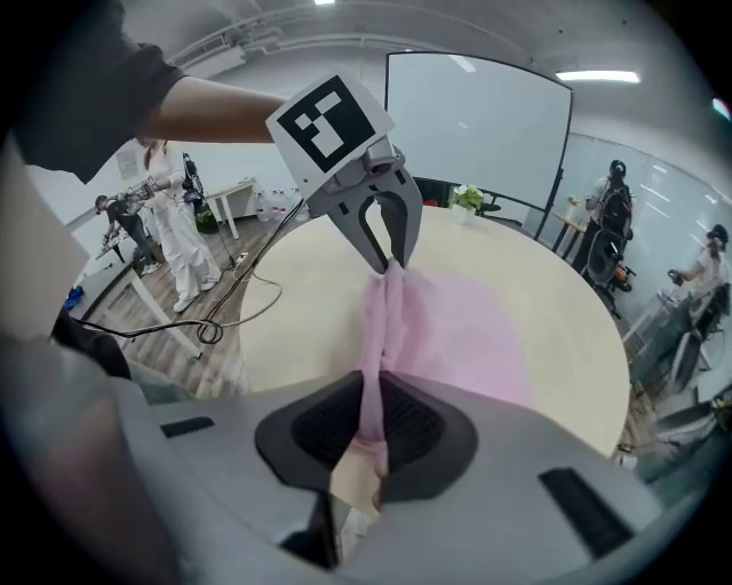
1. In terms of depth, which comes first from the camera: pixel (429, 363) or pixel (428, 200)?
Pixel (429, 363).
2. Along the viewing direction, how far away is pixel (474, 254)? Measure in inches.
16.3 in.
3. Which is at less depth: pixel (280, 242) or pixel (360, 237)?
Pixel (360, 237).
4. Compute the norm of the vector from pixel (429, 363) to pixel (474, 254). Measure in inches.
14.6 in.
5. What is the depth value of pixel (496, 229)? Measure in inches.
23.8 in.
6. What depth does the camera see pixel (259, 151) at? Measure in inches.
83.0 in.
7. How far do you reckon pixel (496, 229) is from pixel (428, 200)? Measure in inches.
44.5 in.
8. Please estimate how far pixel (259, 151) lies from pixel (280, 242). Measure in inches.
126.7 in.
